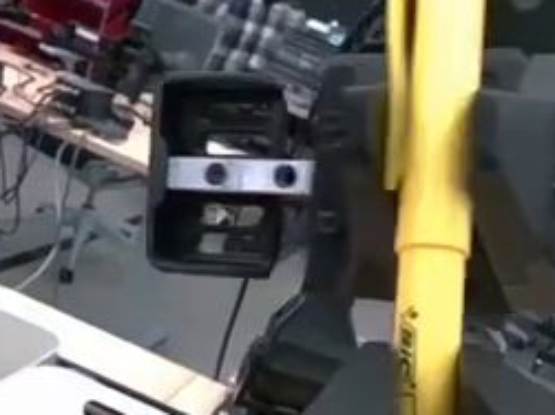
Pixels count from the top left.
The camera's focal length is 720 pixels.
1. Please report the distance between the lens and the surface at (527, 382).
Close to 8.4 cm.
2. Please report the distance between the lens and the yellow marker at (430, 274).
Close to 9.7 cm.
3. Please report the distance between the lens and the surface at (36, 182).
Close to 331.0 cm.
4. Please report the distance between the lens and the surface at (65, 232).
Close to 319.4 cm.
5. Please report the distance between the lens and the surface at (120, 157).
Close to 186.7 cm.
6. Please report the distance between the lens and the surface at (500, 389).
Close to 8.3 cm.
